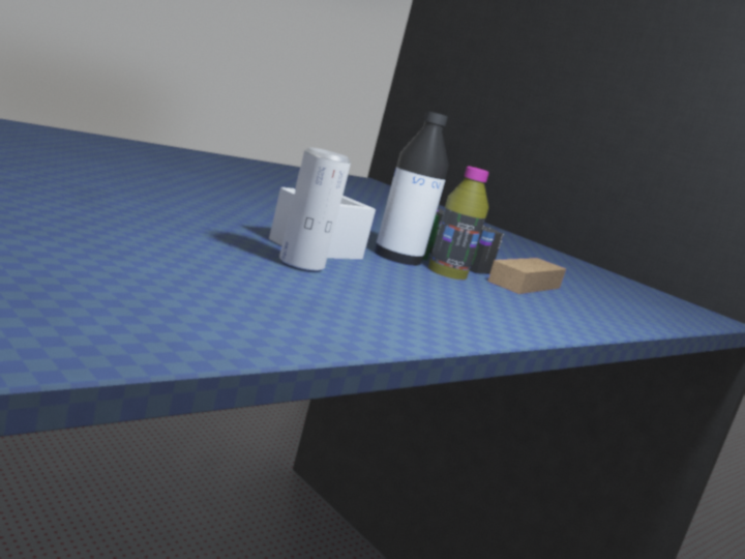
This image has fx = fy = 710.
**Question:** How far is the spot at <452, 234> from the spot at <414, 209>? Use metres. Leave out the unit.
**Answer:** 0.061

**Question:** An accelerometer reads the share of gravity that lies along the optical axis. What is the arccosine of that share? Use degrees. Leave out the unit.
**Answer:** 76

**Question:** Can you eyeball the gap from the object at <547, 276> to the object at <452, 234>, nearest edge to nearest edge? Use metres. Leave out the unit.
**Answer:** 0.033

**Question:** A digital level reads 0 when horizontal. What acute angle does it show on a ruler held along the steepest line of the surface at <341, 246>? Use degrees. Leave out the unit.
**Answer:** 90

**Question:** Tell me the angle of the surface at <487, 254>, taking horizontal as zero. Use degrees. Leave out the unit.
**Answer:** 89

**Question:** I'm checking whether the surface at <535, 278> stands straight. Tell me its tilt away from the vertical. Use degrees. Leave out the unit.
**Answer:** 0

